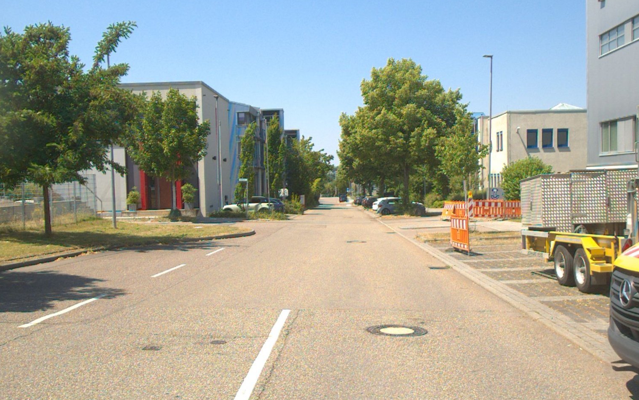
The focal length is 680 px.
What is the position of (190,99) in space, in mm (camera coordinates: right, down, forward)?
(-9650, -7191, 51551)

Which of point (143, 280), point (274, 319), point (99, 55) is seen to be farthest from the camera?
point (99, 55)

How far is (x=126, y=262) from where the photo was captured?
1785 cm

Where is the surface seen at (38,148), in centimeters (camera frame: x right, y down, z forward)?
(-898, -155, 2205)

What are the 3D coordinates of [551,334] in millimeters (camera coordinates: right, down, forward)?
(2870, 1583, 8382)

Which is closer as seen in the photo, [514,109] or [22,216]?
[22,216]

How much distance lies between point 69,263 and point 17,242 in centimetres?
476

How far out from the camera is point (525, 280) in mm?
13542

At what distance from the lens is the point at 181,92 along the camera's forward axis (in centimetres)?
5151

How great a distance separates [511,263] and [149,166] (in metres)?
33.8

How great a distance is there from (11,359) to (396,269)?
10791 mm

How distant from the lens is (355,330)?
8613 mm

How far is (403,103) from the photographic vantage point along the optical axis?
51.2 m

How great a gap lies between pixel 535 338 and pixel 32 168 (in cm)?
1745

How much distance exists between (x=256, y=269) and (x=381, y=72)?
38.6m

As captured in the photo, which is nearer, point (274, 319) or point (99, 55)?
point (274, 319)

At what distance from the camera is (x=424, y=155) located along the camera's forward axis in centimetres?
5001

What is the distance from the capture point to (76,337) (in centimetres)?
812

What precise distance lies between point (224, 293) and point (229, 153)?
170 feet

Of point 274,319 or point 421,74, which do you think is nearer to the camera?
point 274,319

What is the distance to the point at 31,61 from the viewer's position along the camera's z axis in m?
21.4

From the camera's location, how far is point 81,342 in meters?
7.73

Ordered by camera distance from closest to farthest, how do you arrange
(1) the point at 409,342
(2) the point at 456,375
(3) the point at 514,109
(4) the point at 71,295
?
(2) the point at 456,375
(1) the point at 409,342
(4) the point at 71,295
(3) the point at 514,109
